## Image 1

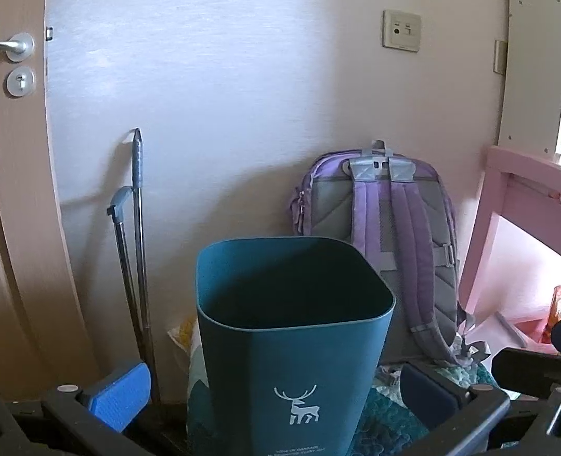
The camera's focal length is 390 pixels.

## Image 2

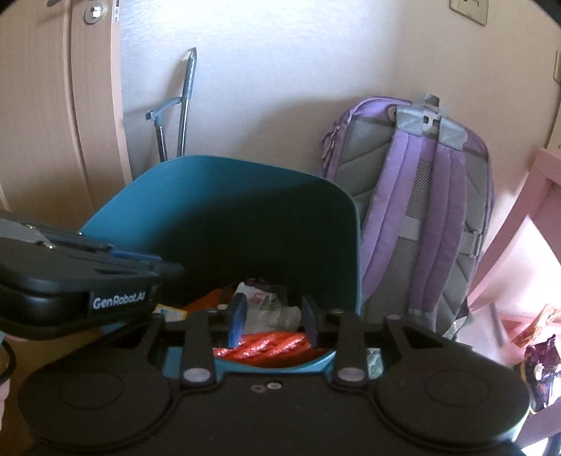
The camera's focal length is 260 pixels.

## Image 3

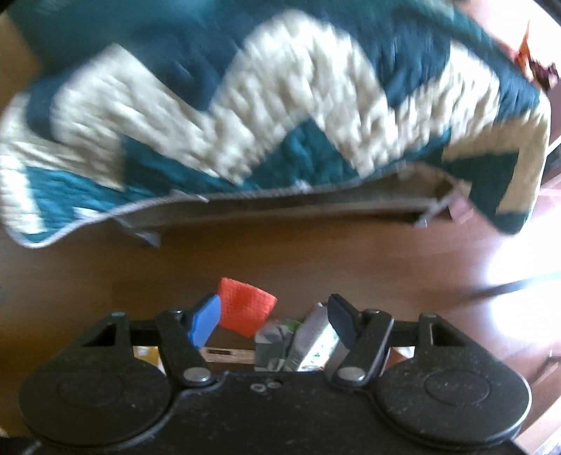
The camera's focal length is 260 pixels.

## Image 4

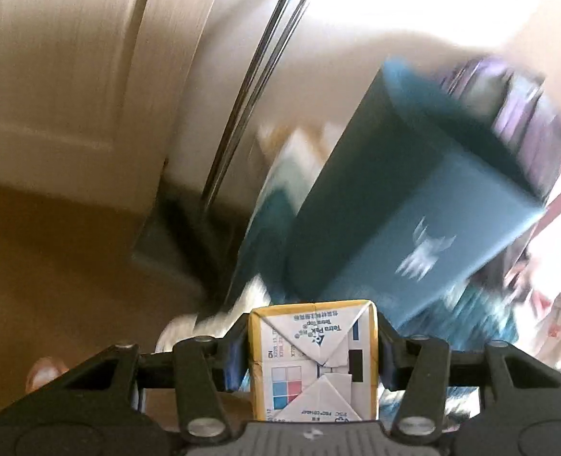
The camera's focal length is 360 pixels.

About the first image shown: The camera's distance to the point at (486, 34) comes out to 74.4 centimeters.
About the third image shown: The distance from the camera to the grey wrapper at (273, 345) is 39.1 centimeters.
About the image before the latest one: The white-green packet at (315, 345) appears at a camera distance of 36.3 centimeters.
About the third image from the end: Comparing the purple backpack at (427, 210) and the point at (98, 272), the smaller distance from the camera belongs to the point at (98, 272).
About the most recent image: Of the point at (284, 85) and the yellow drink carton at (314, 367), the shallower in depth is the yellow drink carton at (314, 367).
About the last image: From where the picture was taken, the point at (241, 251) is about 57.9 centimeters away.
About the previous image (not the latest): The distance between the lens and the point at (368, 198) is 40.3 centimeters.
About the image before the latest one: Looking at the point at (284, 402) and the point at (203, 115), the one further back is the point at (203, 115).
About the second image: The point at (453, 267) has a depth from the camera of 37.0 centimeters.
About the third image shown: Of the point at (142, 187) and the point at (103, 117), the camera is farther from the point at (142, 187).
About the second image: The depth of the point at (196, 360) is 6.3 centimeters.
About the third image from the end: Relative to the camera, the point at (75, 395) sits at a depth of 3.9 centimeters.
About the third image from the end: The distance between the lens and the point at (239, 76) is 45.5 centimeters.
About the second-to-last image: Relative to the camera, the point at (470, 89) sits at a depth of 15.1 centimeters.
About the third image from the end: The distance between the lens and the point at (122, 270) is 9.1 centimeters.
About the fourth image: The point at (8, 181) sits 78.3 centimeters from the camera.
